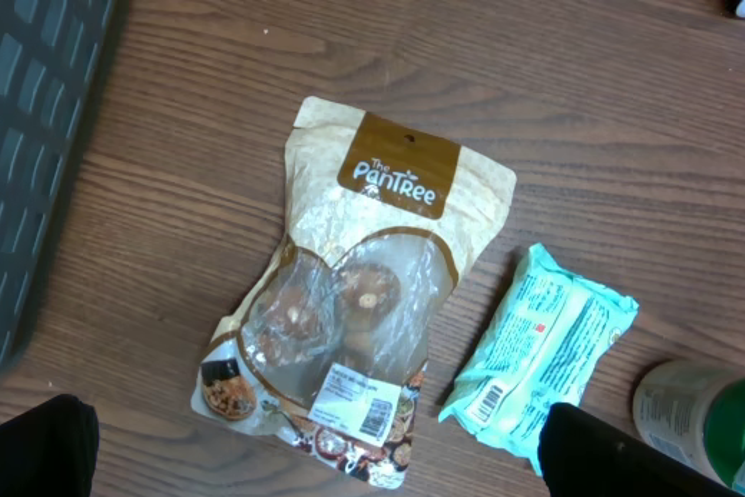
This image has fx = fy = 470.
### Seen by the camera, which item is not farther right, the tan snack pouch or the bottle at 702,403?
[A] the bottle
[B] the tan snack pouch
B

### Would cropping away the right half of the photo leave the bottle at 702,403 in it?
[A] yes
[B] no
B

